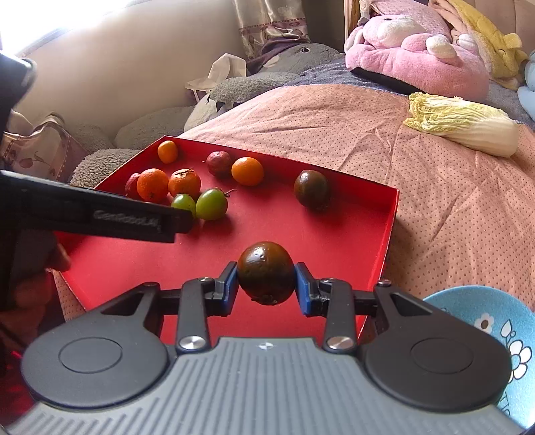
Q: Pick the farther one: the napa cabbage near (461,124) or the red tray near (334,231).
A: The napa cabbage.
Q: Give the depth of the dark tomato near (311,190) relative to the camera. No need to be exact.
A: 24 centimeters.
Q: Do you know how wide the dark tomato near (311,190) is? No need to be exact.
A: 4 centimeters.
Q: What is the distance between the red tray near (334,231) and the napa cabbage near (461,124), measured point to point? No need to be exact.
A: 28 centimeters.
